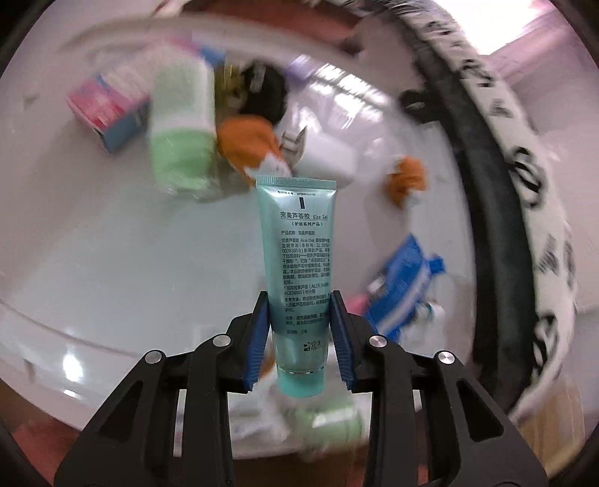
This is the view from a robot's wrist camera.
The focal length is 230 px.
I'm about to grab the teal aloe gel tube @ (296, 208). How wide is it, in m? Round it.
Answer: Approximately 0.03 metres.
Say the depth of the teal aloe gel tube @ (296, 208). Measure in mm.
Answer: The camera is 93 millimetres from the teal aloe gel tube @ (296, 208).
